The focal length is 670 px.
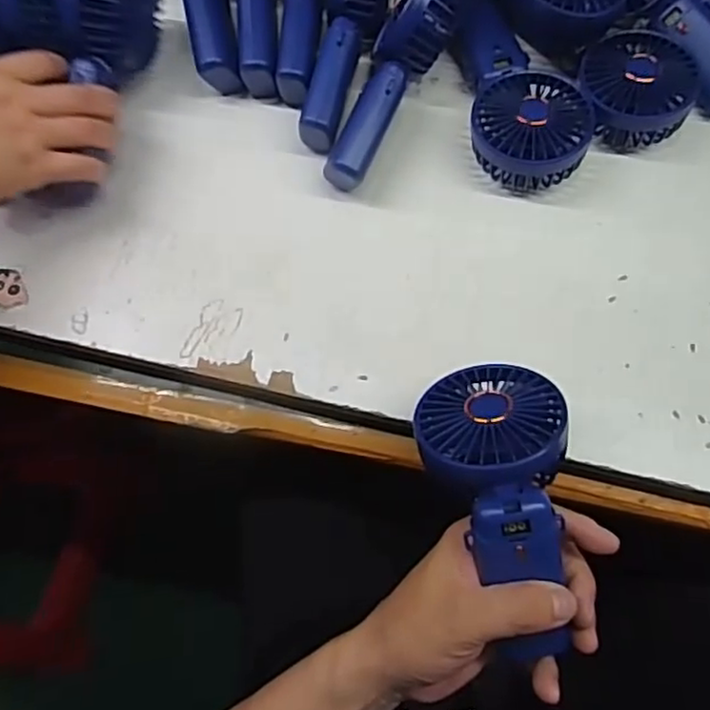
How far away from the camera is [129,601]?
3.816 ft

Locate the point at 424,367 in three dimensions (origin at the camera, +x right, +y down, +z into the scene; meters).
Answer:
(0.052, 0.008, 0.464)

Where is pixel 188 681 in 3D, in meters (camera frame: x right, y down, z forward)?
(-0.270, 0.548, 1.180)

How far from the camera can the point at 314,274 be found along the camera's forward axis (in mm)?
487

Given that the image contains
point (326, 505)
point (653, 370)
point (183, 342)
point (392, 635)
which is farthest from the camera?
point (326, 505)

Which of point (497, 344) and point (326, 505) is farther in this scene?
point (326, 505)

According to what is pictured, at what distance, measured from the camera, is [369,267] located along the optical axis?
48.7cm

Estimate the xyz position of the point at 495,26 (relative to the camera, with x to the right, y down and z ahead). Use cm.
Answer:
(11.3, -26.0, 50.7)

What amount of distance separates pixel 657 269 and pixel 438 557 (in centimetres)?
26.3

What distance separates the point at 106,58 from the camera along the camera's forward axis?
499 mm

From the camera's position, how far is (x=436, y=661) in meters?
0.337

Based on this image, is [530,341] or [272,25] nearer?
[530,341]

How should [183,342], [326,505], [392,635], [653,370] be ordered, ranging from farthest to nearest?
[326,505] → [183,342] → [653,370] → [392,635]

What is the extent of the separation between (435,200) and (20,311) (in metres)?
0.309

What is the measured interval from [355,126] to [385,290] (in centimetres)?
11.7

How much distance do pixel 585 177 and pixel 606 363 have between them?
0.151 m

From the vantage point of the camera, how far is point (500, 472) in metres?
0.344

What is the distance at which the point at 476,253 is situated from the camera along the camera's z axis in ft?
1.575

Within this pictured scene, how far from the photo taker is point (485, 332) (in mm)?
465

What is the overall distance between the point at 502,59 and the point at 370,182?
138mm

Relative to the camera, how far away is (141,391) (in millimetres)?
501

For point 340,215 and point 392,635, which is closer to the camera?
point 392,635

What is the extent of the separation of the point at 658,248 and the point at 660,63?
135 millimetres
